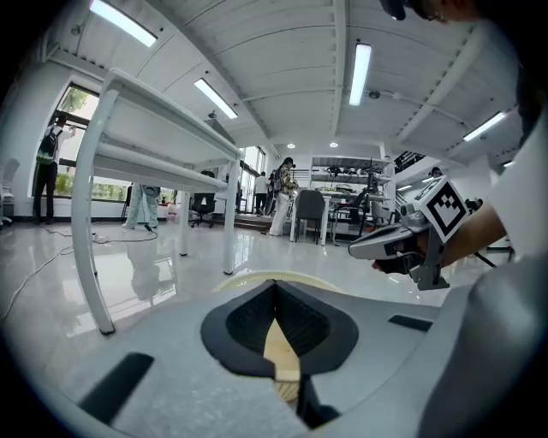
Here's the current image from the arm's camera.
Input: Find the distance between point column 328, row 239 and the camera.
Output: 8.3 ft.
Input: Is it the case that point column 210, row 209 is closer to the camera than point column 336, row 257?
Output: No.
Input: please estimate depth for point column 367, row 122
Output: 8.0 ft.
Input: What's the depth of point column 255, row 141 in this frame?
Output: 13.1 ft.
Input: How far is point column 295, row 111 from me, looking through this camera?
Output: 8.8 ft.
Input: How far away does point column 242, row 194 sit from the point where this was shot?
Output: 17.7 ft.
